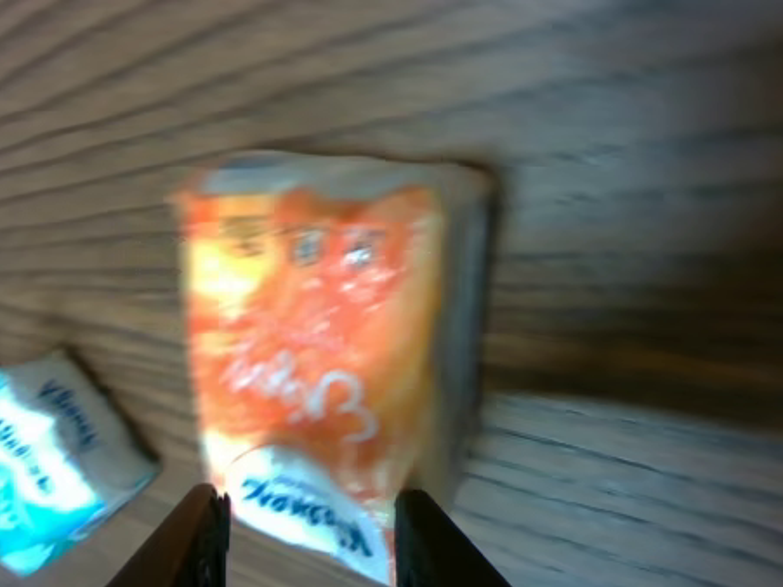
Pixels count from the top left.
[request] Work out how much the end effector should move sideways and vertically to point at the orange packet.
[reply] right: 0.2 centimeters; up: 4.5 centimeters
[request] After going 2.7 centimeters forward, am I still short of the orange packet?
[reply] no
